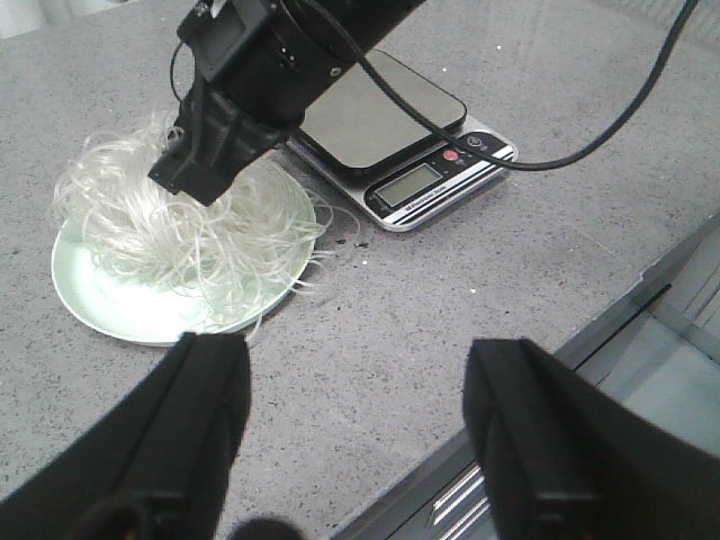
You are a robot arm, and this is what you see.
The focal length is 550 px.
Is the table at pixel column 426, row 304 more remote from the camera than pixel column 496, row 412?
yep
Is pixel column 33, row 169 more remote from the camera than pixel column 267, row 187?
yep
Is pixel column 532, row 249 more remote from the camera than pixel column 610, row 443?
yep
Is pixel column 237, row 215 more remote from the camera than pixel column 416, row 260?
nope
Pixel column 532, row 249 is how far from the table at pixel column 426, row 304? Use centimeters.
9.8 cm
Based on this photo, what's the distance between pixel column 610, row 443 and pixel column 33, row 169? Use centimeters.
51.7 cm
